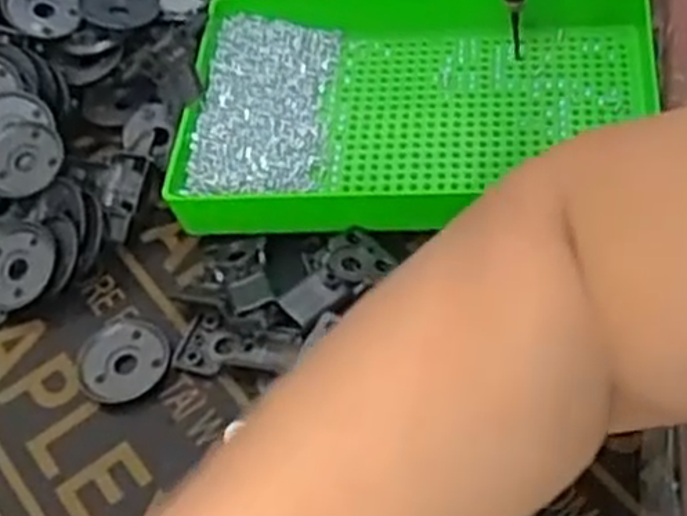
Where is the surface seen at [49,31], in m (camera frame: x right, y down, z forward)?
(-0.161, -0.126, 0.586)

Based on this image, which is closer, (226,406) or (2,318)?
(226,406)

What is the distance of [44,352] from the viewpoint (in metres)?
0.510

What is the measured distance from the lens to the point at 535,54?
1.807 ft

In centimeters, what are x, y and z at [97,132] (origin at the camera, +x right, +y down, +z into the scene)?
(-13.4, -7.0, 58.1)

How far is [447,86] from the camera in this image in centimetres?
55.1

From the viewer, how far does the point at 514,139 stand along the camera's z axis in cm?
52.7

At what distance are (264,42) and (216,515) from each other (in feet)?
1.150

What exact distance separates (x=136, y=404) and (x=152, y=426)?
15 mm

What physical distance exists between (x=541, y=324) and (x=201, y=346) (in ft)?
0.740

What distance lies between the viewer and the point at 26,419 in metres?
0.490

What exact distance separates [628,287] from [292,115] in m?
0.283

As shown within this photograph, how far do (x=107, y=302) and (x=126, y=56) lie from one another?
0.487 ft

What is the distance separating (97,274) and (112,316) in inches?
0.98

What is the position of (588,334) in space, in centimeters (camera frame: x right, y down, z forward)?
(7.6, 2.4, 30.5)

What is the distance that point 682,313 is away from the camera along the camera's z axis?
0.298 m

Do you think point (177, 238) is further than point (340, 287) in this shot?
Yes

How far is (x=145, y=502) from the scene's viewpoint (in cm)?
45.5

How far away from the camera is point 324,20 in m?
0.582

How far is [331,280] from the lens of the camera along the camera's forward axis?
1.584 ft
